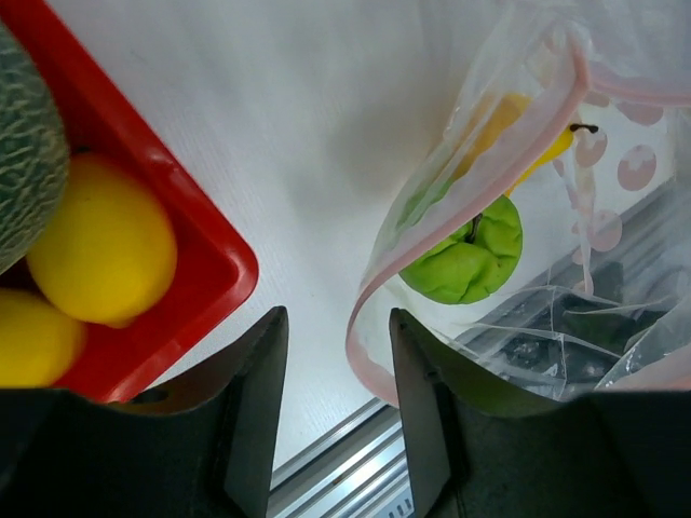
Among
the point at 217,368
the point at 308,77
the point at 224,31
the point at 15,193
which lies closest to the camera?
the point at 217,368

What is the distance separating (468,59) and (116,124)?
10.81 inches

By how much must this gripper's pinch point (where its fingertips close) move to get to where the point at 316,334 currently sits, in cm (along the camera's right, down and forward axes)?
(-2.2, 3.7, 18.5)

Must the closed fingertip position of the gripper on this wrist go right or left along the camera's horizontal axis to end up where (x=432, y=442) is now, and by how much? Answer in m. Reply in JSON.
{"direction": "right", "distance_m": 0.018}

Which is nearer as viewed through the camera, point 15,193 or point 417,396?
point 417,396

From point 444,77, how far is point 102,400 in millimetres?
313

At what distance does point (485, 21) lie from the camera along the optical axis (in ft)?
1.089

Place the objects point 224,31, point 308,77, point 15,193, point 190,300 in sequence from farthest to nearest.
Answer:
point 308,77
point 224,31
point 190,300
point 15,193

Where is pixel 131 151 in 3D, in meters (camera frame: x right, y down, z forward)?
(-0.089, -0.046, 0.171)

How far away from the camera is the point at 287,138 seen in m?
0.281

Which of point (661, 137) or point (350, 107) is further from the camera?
point (661, 137)

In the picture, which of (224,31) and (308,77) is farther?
(308,77)

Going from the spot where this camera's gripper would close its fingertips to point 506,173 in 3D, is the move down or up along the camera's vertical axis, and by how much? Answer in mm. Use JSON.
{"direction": "up", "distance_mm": 49}

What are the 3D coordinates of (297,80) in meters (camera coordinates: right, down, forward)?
(-0.032, -0.119, 0.274)

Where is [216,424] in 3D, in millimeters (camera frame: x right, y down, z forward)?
(-19, 24, 61)

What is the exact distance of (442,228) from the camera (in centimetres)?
14.9

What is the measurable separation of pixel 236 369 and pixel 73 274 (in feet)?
0.442

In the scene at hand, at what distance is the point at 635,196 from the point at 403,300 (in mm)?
349

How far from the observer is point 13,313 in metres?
0.180

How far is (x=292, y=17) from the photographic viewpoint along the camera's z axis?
0.261m

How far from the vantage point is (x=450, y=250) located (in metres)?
0.198

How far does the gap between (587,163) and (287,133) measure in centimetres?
33.9

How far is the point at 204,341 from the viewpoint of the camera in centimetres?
29.0

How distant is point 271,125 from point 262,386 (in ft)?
0.707

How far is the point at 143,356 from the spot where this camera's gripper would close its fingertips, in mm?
112

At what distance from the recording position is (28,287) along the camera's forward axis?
0.201 metres

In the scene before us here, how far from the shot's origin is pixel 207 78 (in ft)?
0.813
